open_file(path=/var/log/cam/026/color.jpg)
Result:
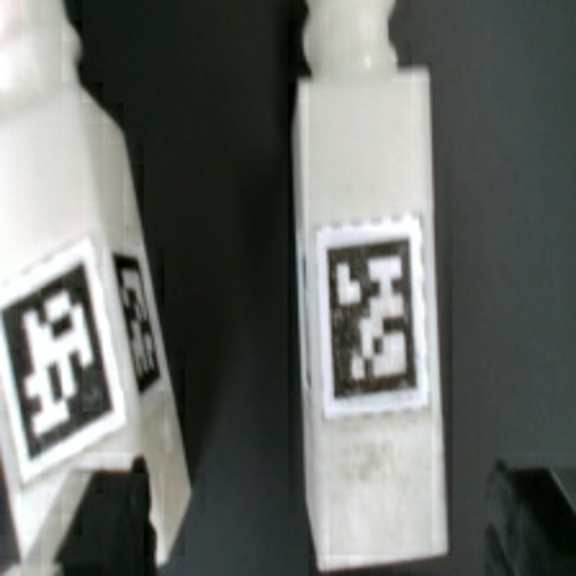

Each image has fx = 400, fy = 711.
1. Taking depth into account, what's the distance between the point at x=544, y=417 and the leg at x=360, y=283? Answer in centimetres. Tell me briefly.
They're about 7.4 centimeters apart.
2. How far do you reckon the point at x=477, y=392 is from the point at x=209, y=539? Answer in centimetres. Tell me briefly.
They're about 8.4 centimeters apart.
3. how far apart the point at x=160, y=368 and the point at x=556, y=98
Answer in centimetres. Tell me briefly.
The distance is about 12.8 centimeters.
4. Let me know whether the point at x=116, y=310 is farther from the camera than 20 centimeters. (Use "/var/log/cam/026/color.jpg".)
No
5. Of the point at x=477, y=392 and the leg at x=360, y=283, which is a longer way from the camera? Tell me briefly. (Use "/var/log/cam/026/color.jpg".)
It would be the point at x=477, y=392.
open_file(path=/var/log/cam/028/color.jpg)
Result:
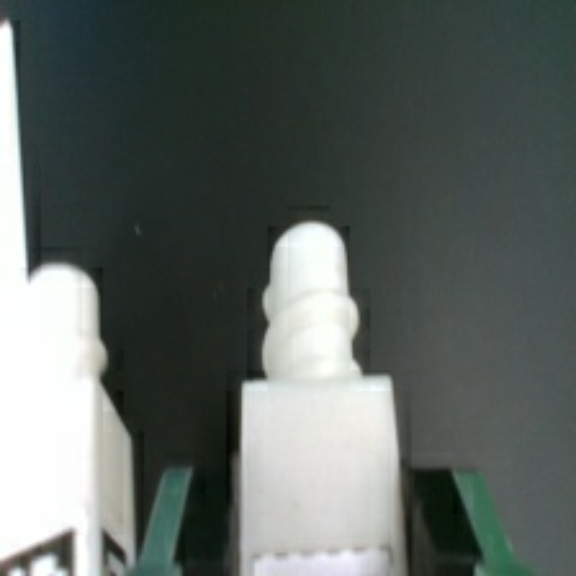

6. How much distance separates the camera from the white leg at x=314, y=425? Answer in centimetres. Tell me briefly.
It's 8.2 centimeters away.
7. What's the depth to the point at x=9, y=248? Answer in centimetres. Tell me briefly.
Somewhere near 15.1 centimeters.
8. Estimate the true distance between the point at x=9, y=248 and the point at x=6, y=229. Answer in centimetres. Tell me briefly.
Straight line: 0.5 centimeters.
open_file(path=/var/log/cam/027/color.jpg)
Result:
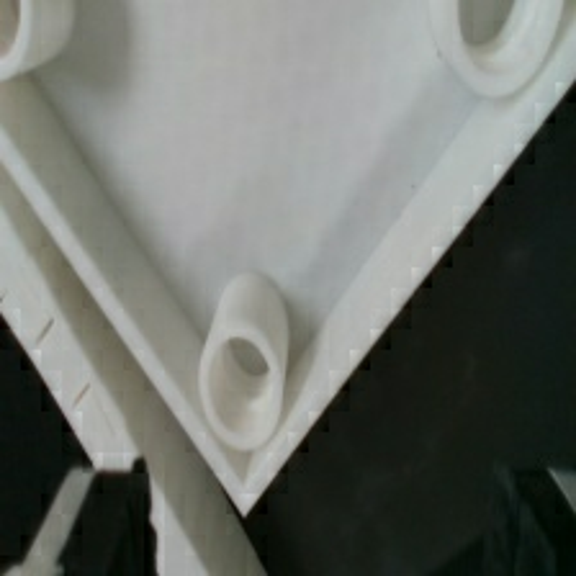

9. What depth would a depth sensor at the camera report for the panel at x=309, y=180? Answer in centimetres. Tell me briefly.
It's roughly 16.2 centimeters from the lens.
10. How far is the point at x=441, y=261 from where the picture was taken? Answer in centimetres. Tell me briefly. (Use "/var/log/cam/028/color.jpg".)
Roughly 15.3 centimeters.
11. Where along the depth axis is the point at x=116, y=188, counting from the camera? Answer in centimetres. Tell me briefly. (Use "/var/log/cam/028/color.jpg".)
About 16.1 centimeters.
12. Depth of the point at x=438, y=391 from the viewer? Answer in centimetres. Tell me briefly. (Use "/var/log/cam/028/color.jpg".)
Roughly 13.9 centimeters.
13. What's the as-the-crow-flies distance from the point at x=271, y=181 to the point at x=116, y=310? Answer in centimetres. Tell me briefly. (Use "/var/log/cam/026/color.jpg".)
They're about 5.0 centimeters apart.
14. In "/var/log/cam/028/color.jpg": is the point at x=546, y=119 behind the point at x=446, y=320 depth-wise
Yes
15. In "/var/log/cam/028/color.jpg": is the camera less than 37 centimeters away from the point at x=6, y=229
Yes
